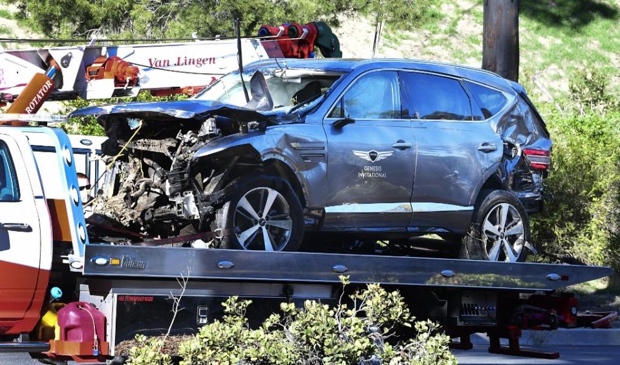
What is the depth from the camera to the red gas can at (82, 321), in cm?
1176.6
